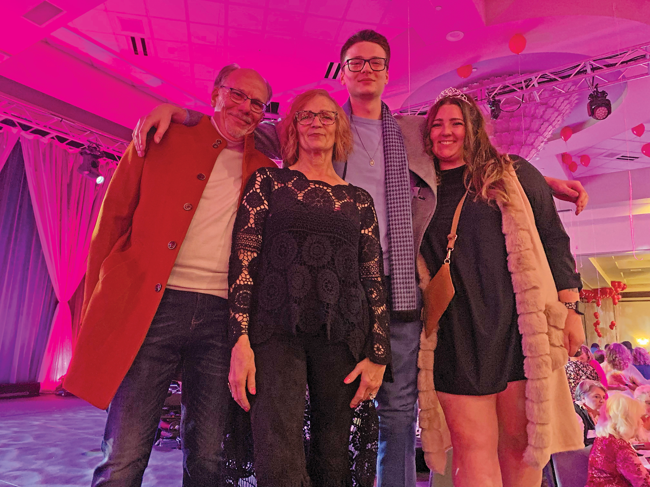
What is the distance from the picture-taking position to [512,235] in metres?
1.82

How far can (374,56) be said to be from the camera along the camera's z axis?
2.05 metres

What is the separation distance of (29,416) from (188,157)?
548 centimetres

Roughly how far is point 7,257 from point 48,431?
148 inches

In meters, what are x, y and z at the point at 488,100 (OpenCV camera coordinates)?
(2.28, -1.99, 6.41)

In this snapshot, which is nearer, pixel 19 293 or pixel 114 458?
pixel 114 458

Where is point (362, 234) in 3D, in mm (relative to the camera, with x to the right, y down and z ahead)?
(138, -31, 1674)

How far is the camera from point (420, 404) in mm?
1842

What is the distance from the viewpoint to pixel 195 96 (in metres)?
7.44

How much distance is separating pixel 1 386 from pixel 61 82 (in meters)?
4.66

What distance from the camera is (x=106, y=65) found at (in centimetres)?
675

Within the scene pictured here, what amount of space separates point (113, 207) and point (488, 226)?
57.0 inches

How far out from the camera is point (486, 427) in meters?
1.73

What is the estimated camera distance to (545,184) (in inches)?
79.1

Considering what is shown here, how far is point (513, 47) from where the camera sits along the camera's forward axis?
5.23 m

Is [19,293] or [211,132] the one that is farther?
[19,293]

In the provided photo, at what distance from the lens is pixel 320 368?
1.46m

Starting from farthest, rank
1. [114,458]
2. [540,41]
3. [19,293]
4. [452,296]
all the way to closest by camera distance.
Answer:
[19,293]
[540,41]
[452,296]
[114,458]

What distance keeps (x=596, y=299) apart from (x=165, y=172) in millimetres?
18115

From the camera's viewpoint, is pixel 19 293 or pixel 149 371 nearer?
pixel 149 371

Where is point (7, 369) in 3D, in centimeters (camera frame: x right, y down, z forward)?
(-498, 198, 722)

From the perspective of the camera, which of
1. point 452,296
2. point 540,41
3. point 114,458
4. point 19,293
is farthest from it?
point 19,293

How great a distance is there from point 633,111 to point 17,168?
409 inches
